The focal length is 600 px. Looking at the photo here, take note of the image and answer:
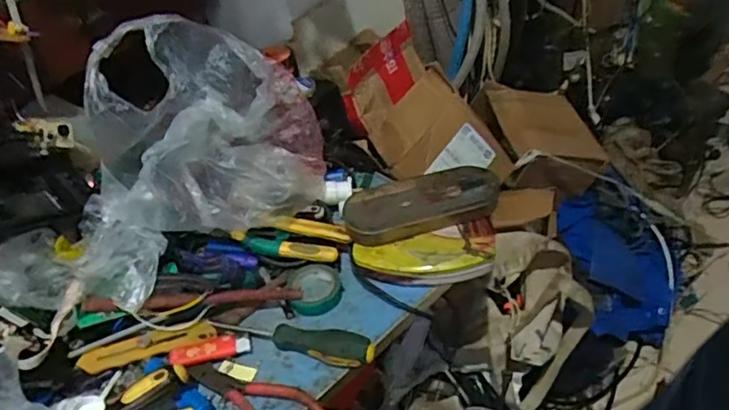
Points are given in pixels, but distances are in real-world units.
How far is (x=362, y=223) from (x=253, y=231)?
141mm

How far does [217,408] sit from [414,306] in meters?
0.240

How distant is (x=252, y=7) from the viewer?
36.62 inches

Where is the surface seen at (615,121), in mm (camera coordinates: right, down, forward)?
(585, -195, 1370)

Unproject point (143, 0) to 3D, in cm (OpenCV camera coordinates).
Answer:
(-31.9, -29.7, 86.8)

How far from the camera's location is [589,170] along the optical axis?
42.87 inches

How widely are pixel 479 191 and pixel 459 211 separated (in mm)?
35

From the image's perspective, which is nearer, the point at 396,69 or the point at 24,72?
the point at 24,72

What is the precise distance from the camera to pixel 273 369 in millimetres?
629

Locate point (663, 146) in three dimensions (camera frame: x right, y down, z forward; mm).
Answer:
(688, -134, 1347)

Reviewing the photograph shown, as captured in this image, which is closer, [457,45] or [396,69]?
[396,69]

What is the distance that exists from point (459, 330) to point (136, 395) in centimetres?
53.3

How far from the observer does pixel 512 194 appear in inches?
39.05

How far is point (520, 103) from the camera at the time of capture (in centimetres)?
112.5

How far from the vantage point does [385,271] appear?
0.680 metres

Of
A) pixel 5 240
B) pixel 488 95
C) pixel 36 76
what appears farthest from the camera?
pixel 488 95

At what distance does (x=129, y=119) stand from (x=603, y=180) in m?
0.852

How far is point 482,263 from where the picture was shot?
2.214 feet

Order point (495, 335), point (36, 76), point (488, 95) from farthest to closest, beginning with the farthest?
point (488, 95) → point (495, 335) → point (36, 76)

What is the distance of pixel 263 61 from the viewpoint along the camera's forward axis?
2.250 feet

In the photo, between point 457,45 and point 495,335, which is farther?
point 457,45

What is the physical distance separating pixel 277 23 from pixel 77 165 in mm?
362

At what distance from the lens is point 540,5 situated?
46.06 inches
